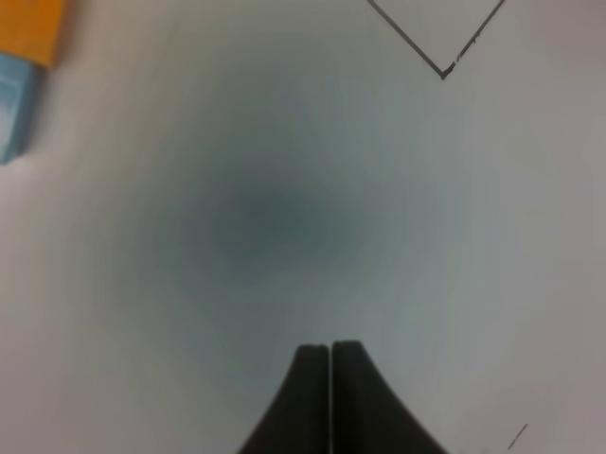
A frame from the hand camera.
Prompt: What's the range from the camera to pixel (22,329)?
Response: 24.9 centimeters

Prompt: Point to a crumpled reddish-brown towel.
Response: Crumpled reddish-brown towel not visible

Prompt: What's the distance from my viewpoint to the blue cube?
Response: 22.6 centimeters

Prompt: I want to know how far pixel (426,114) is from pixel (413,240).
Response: 6.6 centimeters

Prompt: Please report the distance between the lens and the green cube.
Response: Can't see any green cube

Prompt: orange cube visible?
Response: Yes

